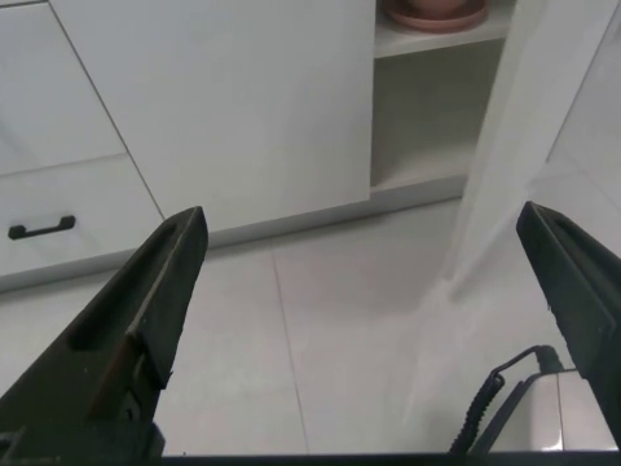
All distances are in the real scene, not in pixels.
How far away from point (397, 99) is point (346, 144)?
10.27 inches

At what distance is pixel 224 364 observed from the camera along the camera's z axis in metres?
0.753

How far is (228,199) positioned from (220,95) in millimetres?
200

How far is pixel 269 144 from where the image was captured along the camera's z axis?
2.229 feet

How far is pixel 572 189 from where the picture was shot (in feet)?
3.214

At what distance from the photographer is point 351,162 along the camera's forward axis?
0.746m

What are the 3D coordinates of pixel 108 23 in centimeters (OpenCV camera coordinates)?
(-23.7, -24.5, 50.7)

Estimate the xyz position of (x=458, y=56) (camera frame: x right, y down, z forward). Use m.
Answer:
(0.349, -0.418, 0.981)

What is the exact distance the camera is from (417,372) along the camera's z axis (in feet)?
2.347

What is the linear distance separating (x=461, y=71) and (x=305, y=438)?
82.4 cm

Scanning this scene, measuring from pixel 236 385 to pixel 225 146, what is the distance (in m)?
0.399

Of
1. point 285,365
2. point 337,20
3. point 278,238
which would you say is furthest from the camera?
point 278,238

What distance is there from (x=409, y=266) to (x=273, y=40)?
0.507 m

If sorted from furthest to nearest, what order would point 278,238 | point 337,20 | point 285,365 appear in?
point 278,238 → point 285,365 → point 337,20

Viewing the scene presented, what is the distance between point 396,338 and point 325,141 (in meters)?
0.372

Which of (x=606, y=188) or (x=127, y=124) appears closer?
(x=127, y=124)

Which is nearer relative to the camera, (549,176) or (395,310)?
(395,310)

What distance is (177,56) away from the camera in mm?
551

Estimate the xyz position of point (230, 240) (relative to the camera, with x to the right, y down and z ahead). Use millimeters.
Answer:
(-167, 15, 898)

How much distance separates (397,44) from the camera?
59.9 centimetres

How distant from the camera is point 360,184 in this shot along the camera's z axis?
2.595ft

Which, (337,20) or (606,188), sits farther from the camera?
(606,188)

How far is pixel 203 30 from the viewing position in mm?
534
